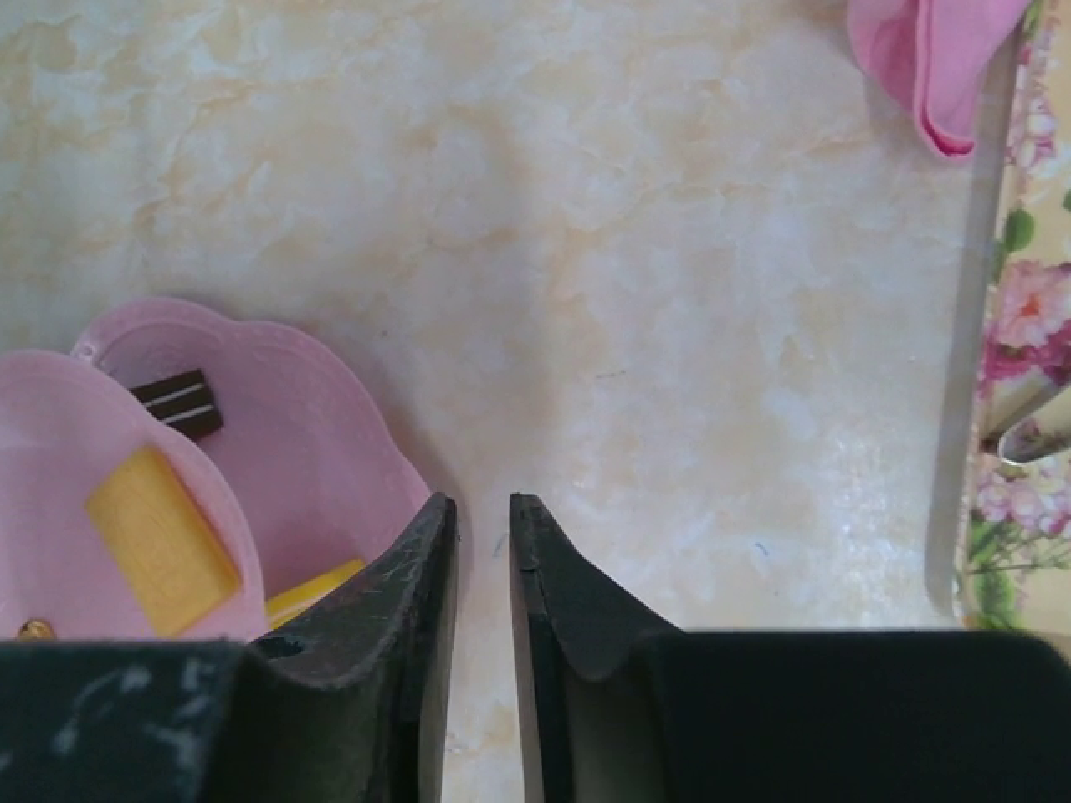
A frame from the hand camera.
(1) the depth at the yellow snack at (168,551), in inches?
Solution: The camera is 9.1 in from the yellow snack at (168,551).
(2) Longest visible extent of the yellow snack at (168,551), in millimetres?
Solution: Roughly 55 mm at its longest.
